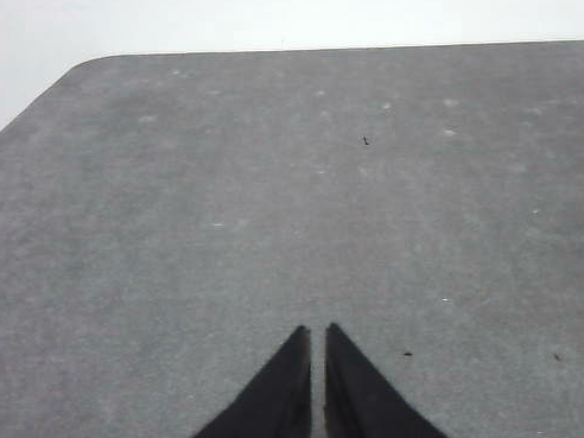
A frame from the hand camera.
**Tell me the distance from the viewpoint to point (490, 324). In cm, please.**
28.2

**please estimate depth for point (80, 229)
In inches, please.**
14.9

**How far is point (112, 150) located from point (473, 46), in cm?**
47.1

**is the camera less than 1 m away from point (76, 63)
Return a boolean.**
True

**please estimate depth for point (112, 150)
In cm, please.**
48.1

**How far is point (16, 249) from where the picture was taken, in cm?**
36.2

